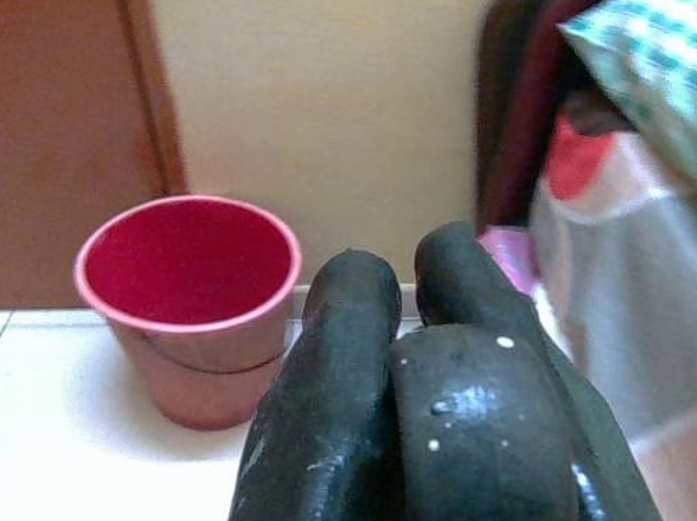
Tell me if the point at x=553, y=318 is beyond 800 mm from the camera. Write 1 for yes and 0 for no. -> 0
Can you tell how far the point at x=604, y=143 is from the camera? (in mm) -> 543 mm
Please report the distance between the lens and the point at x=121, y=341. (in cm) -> 77.9 cm
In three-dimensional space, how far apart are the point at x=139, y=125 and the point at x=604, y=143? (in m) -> 0.605 m
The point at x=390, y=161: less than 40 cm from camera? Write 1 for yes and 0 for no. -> 0
